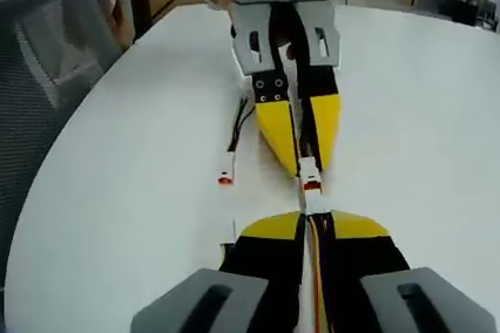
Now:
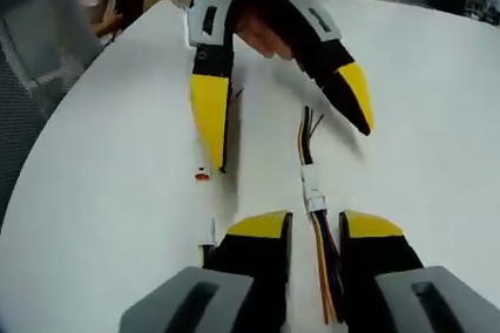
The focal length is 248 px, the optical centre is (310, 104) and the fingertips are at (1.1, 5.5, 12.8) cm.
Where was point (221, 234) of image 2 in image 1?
[237, 235]
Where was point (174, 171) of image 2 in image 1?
[196, 173]
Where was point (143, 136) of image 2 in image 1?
[167, 139]
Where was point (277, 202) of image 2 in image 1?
[294, 203]
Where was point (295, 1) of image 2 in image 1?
[305, 21]
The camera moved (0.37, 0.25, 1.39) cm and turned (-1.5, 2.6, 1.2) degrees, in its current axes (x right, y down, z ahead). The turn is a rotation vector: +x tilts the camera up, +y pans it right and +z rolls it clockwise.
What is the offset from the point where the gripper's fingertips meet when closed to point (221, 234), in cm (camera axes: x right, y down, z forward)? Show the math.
Match in image 1: (237, 235)
Lens distortion: too large to triangulate
Depth by eye ≈ 11.9 cm
Right of the camera ≈ -5.0 cm
Down from the camera ≈ 7.3 cm
From the fingertips = (right, down, depth) − fingertips = (-5.0, 7.3, 11.9) − (1.1, 5.5, 12.8) = (-6.1, 1.8, -0.9) cm
Would the fingertips close on that exact spot? no
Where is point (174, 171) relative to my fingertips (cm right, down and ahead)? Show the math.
Match in image 1: (196, 173)
Lens distortion: too large to triangulate
Depth by eye ≈ 14.6 cm
Right of the camera ≈ -9.3 cm
Down from the camera ≈ 4.6 cm
From the fingertips = (right, down, depth) − fingertips = (-9.3, 4.6, 14.6) − (1.1, 5.5, 12.8) = (-10.4, -0.9, 1.8) cm
Would the fingertips close on that exact spot? no
